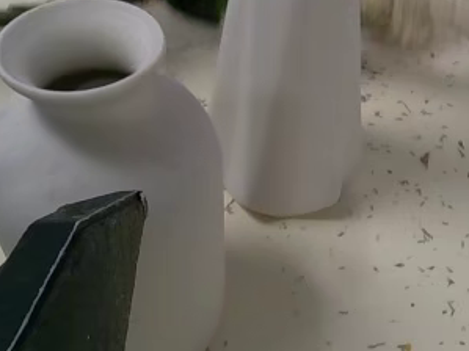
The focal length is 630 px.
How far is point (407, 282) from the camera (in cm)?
28.3
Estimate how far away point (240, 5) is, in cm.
24.6
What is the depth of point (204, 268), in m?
0.213
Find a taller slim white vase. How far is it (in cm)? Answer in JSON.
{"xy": [286, 102], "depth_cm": 25.9}
